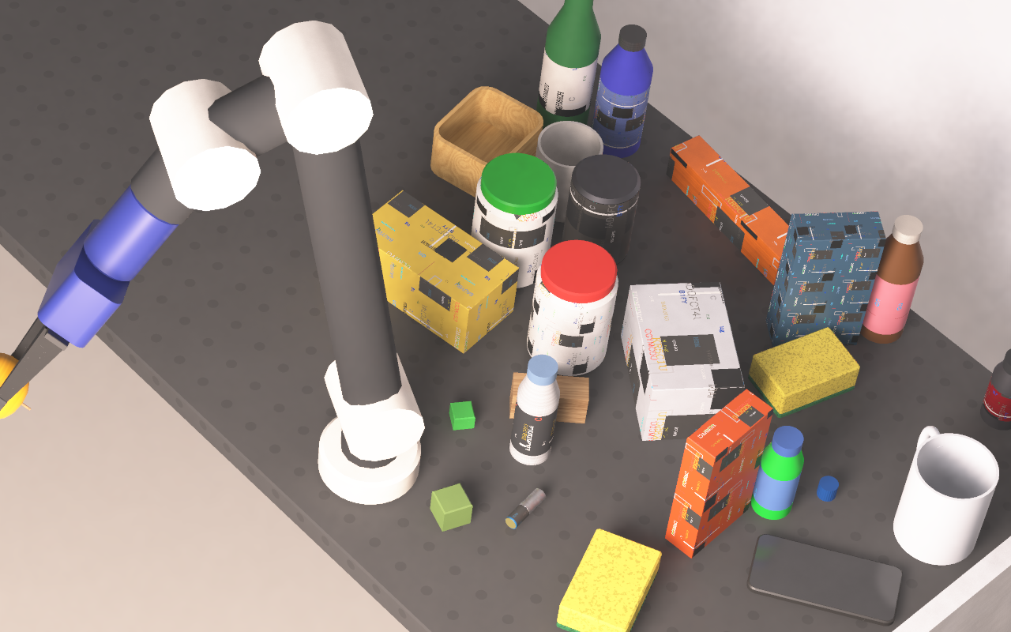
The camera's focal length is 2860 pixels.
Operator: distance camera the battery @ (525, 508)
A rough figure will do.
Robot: about 2.9 m
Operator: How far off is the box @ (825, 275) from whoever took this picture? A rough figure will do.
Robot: about 3.0 m
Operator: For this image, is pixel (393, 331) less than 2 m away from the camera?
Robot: no
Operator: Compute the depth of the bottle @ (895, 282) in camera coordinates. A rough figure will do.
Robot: about 3.0 m
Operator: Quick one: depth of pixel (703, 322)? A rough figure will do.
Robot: about 3.0 m
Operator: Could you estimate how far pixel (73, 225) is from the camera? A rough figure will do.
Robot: about 3.1 m
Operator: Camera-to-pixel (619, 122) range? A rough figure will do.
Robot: about 3.2 m
